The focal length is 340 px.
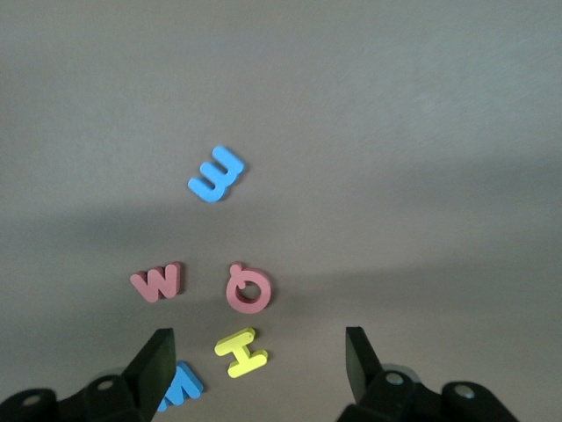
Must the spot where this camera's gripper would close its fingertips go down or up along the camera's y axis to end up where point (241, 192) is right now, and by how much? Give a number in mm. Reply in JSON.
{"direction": "up", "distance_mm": 74}

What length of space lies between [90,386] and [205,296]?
0.485ft

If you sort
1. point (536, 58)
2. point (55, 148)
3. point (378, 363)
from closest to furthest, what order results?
point (378, 363), point (536, 58), point (55, 148)

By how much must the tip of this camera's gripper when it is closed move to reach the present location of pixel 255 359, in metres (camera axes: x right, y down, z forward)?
(-0.010, 0.049, 0.088)

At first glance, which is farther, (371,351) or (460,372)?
(460,372)

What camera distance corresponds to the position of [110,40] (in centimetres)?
22.8

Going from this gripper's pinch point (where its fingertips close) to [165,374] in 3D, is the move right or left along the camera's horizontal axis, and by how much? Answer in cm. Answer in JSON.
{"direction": "left", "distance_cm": 3.8}

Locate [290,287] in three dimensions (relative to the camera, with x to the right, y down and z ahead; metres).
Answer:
(0.005, 0.055, 0.250)

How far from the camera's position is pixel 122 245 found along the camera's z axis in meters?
0.25

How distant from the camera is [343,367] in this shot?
259 millimetres

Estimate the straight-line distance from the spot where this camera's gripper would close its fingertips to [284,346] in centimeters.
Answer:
10.4

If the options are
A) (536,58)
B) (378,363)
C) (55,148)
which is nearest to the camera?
(378,363)

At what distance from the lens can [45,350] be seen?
26.5 cm

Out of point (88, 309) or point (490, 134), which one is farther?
point (88, 309)

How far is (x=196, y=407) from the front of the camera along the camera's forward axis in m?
0.27

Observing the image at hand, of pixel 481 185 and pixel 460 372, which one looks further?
pixel 460 372

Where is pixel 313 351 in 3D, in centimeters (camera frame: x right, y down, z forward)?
(2.3, 10.6, 25.8)

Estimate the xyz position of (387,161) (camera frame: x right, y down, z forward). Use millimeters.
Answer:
(72, -35, 234)

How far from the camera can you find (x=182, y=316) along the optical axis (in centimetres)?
25.7

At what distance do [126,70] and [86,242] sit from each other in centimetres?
12.7

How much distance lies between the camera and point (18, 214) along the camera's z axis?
249 mm

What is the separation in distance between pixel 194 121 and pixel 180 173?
3.7 centimetres

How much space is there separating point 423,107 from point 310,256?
128mm

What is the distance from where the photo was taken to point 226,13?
22.3cm

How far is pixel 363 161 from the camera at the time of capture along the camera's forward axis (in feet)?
0.77

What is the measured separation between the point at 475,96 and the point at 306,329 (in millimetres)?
201

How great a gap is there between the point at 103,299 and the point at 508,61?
0.33 m
